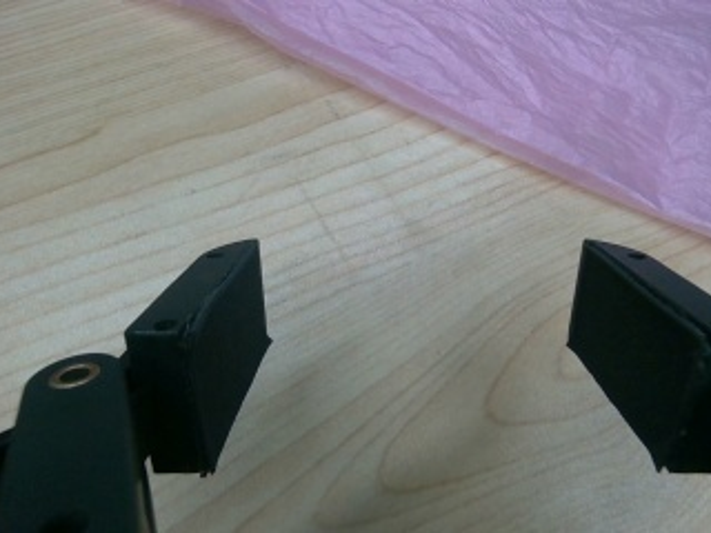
Query: What distance is the pink plastic bag at column 623, row 101 from the camera at?
Result: roughly 0.163 m
Query: Say how much deeper the point at column 172, row 65 sits than the point at column 389, row 203.
Result: roughly 0.026 m
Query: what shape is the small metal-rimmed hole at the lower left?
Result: round, looks oval at this angle
Query: I want to know how far the pink plastic bag at column 623, row 101 is from the point at column 692, row 292.
Result: roughly 0.113 m
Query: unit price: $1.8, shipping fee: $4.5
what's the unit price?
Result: the unit price is $1.8.
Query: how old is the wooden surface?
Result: can't tell from the photo
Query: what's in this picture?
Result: two black gripper fingers over a light wooden surface, with a crinkled pink plastic-looking sheet or bag at the top right.
